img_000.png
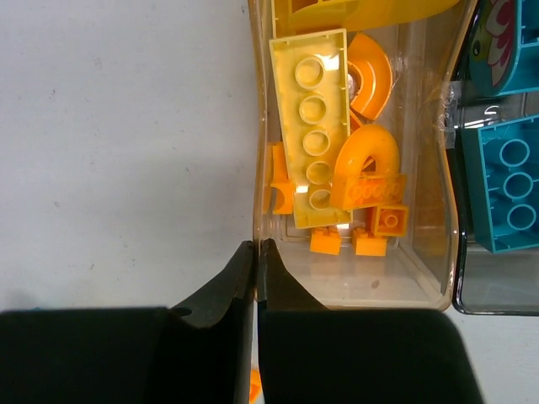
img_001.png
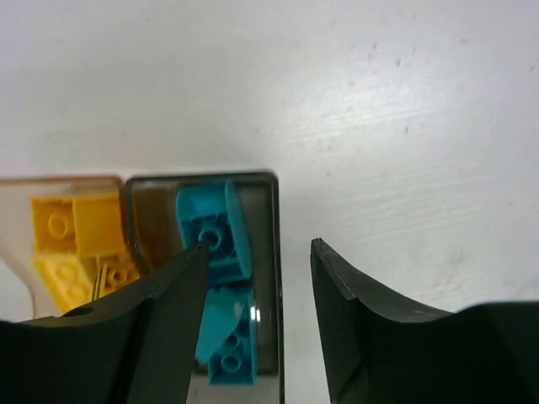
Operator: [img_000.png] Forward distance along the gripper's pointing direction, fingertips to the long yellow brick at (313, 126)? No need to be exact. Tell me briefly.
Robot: It's 0.04 metres.
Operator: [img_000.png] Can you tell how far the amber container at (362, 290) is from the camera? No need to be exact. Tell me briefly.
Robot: About 0.19 metres.
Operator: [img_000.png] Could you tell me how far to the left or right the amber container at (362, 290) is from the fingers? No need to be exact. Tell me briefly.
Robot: Maybe 0.06 metres right.
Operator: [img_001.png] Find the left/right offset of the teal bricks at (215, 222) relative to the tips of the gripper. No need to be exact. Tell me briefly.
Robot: Maybe 0.03 metres left.
